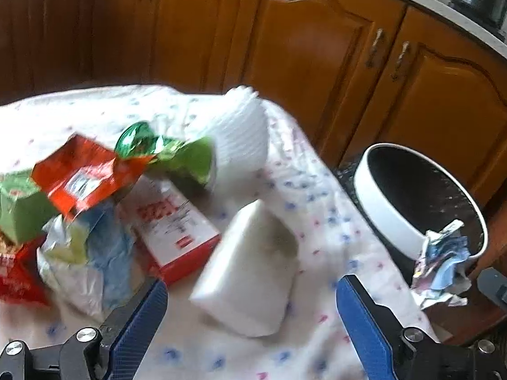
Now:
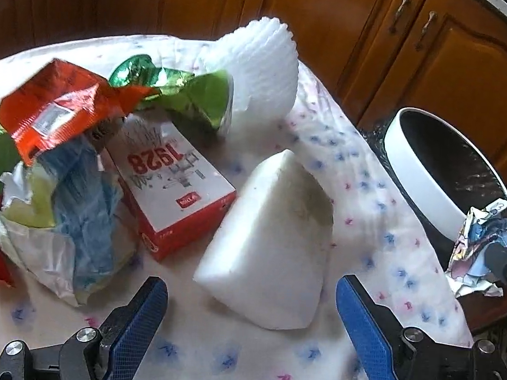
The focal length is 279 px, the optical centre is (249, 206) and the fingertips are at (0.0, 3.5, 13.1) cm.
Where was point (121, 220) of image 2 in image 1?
[134, 258]
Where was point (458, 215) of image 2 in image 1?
[419, 238]
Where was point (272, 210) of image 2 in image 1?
[245, 249]
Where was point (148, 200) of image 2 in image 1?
[154, 242]
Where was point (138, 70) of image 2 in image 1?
[140, 139]
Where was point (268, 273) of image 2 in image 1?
[243, 294]
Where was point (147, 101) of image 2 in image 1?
[149, 164]
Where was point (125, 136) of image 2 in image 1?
[134, 193]
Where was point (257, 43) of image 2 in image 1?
[233, 113]
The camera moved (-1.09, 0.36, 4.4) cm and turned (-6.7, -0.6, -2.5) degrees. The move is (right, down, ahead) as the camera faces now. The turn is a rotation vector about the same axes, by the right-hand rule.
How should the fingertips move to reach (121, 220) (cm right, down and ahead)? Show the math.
In image 1: (134, 258)
Lens distortion: small
With the camera's turn undone = (134, 258) rotated by (6.7, 0.6, 2.5) degrees = (138, 220)
Parallax in x = 138 - 121 = 17 px
Pixels from centre = 138 - 249 = -111 px
Depth = (focal length × move right - pixels from centre × move ahead) / parallax = (279 × (-1.09) - (-111) × 4.4) / 17 = (-304.11 - (-488.4)) / 17 = 184.29 / 17 = 10.8 cm
Right of the camera ≈ -5.4 cm
Down from the camera ≈ 0.6 cm
Offset = (right, down, depth) - fingertips = (-5.4, 0.6, 10.8) - (0.0, 3.5, 13.1) = (-5.4, -2.9, -2.3) cm
Is that point where the fingertips would close? no
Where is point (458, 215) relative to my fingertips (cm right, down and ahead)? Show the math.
In image 1: (419, 238)
Lens distortion: too large to triangulate
Estimated depth ≈ 17.8 cm
Right of the camera ≈ 16.8 cm
Down from the camera ≈ 0.7 cm
Offset = (right, down, depth) - fingertips = (16.8, 0.7, 17.8) - (0.0, 3.5, 13.1) = (16.8, -2.8, 4.7) cm
Is that point where the fingertips would close? no
